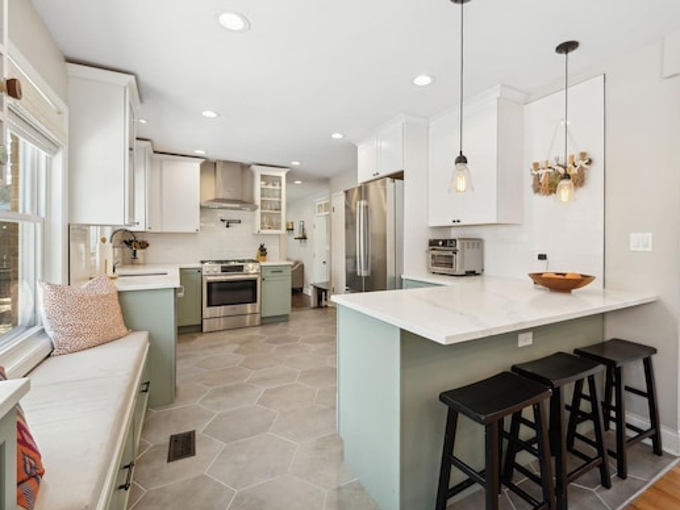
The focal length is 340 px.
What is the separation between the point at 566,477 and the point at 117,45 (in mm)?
3491

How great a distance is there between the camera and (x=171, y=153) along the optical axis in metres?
5.09

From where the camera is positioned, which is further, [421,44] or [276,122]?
[276,122]

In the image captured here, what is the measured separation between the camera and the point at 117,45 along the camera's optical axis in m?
2.31

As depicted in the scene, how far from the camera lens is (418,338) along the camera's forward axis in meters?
1.49

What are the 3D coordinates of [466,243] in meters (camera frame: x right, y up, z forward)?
(1.21, 0.11, 3.15)

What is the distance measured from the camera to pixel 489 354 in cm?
166

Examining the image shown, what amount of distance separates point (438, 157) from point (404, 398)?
2563mm

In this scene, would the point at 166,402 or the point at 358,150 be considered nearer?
the point at 166,402

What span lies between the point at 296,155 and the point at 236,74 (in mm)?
2411

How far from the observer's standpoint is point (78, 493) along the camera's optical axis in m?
1.04

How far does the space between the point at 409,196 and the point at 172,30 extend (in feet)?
7.51

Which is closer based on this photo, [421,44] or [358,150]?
[421,44]

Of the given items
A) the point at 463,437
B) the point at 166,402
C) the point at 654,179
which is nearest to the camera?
the point at 463,437

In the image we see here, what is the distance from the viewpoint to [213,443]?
223 centimetres

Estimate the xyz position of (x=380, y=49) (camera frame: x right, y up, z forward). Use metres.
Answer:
(0.28, 1.35, 2.21)

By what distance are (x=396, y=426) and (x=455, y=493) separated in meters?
0.41

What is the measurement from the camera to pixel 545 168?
2.61 m

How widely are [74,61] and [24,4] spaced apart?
66cm

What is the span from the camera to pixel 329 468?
1923 millimetres

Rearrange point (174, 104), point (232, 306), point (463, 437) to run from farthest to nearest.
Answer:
point (232, 306)
point (174, 104)
point (463, 437)

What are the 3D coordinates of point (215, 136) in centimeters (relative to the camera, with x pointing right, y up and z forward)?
(-146, 143, 424)

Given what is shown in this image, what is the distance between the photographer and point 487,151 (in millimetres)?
2799
